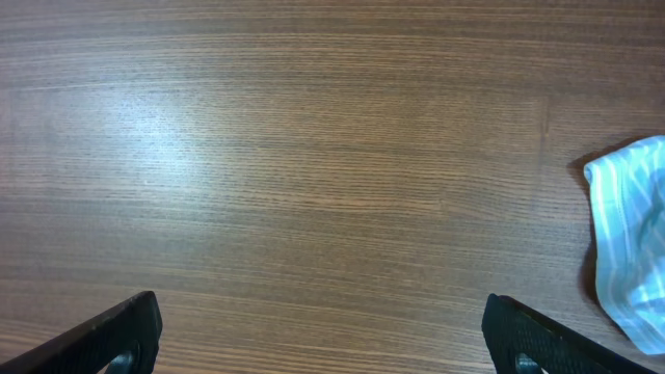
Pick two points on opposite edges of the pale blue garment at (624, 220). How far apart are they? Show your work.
Physical size: about 13.6 cm
Edges: (624, 149), (624, 330)
Size in pixels = 330 - 149 = 181 px
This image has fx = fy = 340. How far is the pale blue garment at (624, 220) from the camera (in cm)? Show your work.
Depth = focal length * physical size / size in pixels = 340 * 13.6 / 181 = 25.5 cm
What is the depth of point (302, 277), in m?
0.29
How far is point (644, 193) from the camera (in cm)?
24.9
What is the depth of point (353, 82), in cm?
28.6
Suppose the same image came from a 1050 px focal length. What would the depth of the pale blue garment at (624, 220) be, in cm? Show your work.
Depth = focal length * physical size / size in pixels = 1050 * 13.6 / 181 = 78.9 cm
